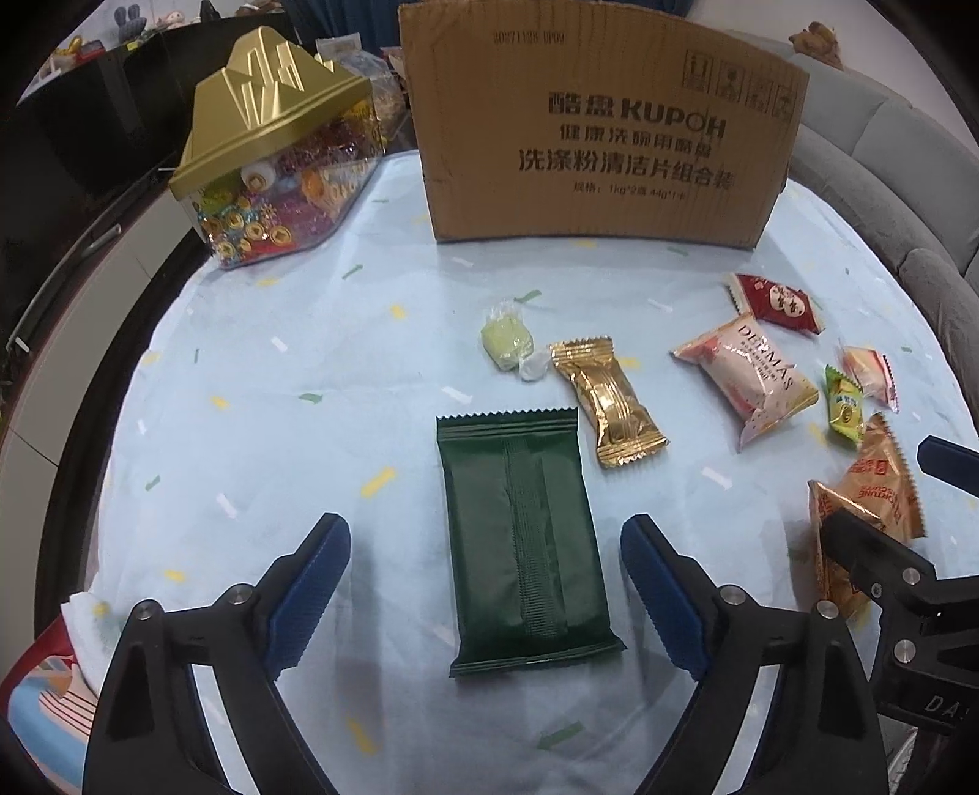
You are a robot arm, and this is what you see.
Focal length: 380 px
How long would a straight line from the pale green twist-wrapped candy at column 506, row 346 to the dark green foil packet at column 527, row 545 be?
about 8.3 centimeters
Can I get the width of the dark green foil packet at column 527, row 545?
about 4.8 centimeters
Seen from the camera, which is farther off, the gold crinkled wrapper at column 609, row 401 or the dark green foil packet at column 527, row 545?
the gold crinkled wrapper
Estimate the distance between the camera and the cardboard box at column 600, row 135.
about 14.9 centimeters
